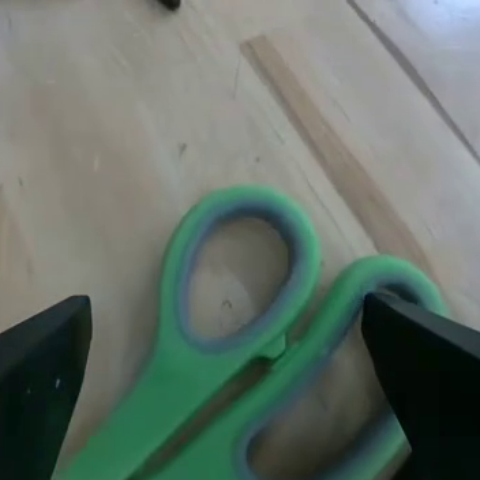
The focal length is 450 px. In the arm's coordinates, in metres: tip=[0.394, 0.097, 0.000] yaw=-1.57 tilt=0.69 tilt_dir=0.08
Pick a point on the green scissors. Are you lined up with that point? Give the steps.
Green scissors: pixel (165, 375)
Where the gripper would land if lowered vertically: (240, 320)
Error right in the image ≈ -0.017 m
Error up in the image ≈ -0.014 m
Image right, in the arm's axes = (cos(yaw), sin(yaw)) = (cos(-1.57), sin(-1.57)) = (0.001, -1.000)
Image up, in the arm's axes = (-sin(yaw), cos(yaw)) = (1.000, 0.001)
Move = error right × image right + error up × image up = -0.017 × (0.001, -1.000) + (-0.014) × (1.000, 0.001) = (-0.014, 0.017) m
Goal = tip + move = (0.394, 0.097) + (-0.014, 0.017) = (0.380, 0.114) m
Length of the move = √((-0.014)² + 0.017²) = 0.022 m
Lined up (within 0.02 m)? 0.022 ≥ 0.02, so no
